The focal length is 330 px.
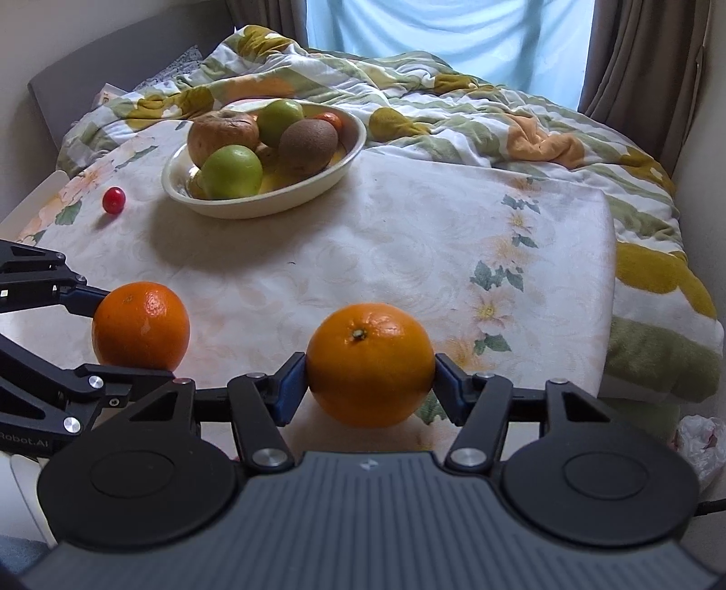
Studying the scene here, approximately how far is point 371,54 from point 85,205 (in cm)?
144.7

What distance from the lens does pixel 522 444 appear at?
13.1 cm

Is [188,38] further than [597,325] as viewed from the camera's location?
Yes

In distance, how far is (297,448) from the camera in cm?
14.8

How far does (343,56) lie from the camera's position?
1.17 metres

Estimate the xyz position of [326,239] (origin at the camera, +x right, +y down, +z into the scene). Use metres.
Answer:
(-0.029, -0.028, 0.240)

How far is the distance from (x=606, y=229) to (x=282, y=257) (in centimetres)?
25.7

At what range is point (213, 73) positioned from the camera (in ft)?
3.13

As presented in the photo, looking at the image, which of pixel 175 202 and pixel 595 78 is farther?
pixel 595 78

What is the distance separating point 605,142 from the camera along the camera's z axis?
69.3cm

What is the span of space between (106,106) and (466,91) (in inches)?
46.72

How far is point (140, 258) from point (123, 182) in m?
0.17

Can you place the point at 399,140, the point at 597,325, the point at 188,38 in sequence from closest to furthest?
the point at 597,325, the point at 399,140, the point at 188,38

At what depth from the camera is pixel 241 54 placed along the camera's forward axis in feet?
3.14

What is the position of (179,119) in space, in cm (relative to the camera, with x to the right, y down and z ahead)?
(-59.7, -50.9, 87.1)

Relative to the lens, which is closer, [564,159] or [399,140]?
[399,140]

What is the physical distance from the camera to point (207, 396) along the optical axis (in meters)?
0.08

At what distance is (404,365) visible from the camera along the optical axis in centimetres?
11.3

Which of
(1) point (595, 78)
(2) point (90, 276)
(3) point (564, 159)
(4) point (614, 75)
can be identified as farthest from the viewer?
(1) point (595, 78)

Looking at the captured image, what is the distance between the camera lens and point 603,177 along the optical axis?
60.0 cm

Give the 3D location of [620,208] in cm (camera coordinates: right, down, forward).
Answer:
(50.9, -14.1, 52.9)

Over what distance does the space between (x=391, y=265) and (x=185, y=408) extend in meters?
0.17

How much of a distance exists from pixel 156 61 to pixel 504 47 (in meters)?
1.46
